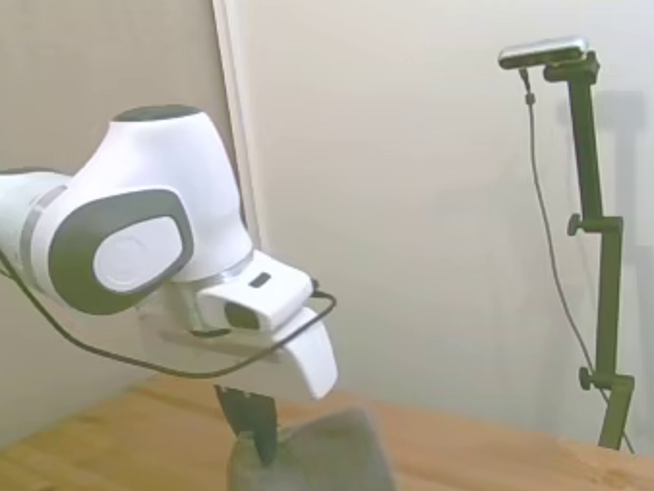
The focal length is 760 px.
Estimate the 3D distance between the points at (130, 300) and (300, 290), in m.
0.143
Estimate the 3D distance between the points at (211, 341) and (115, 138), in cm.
20.4
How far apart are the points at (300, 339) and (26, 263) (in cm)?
21.9
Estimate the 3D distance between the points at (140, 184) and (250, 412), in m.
0.257
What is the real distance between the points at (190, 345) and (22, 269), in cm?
17.5
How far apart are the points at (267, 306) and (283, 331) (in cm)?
2.6
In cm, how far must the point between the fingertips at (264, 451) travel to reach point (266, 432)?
3.5
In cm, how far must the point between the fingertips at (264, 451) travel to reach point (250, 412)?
6.1
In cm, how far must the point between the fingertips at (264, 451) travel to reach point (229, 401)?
7.0
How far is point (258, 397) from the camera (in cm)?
69.4
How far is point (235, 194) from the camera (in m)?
0.616
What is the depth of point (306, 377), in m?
0.626
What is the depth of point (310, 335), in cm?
62.5
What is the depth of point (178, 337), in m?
0.702
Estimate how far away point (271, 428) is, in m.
0.731
